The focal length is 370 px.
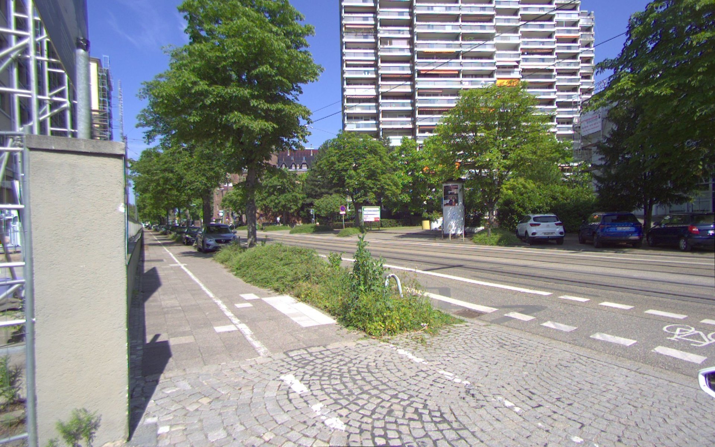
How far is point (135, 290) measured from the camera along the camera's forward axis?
781 cm

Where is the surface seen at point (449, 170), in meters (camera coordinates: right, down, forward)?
(6.96, -4.20, 28.69)

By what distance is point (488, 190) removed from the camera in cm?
2471

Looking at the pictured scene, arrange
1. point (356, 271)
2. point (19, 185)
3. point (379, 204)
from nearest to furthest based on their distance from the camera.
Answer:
point (19, 185) → point (356, 271) → point (379, 204)

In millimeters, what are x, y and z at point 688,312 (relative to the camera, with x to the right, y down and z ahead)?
(5094, 1282, 5684)

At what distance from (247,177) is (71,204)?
1226cm

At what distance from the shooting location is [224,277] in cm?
994

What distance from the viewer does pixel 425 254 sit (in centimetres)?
1427

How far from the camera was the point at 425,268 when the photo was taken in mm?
10948

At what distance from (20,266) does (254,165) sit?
12.8 meters

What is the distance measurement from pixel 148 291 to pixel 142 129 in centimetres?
2019

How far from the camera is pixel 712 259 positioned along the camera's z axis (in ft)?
37.0

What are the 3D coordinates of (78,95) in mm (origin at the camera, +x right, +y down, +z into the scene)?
(-1928, -859, 2508)

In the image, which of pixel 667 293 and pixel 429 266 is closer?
pixel 667 293

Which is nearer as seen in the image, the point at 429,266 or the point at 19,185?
the point at 19,185

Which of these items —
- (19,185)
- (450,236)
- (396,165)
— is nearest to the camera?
(19,185)

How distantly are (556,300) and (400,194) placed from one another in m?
41.9

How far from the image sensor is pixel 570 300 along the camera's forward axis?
6612mm

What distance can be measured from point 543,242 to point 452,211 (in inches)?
320

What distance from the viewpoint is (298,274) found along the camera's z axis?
8.30 m

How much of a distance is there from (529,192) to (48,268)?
99.7 ft

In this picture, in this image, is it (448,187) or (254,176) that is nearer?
(254,176)

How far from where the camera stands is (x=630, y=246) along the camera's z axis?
1601cm
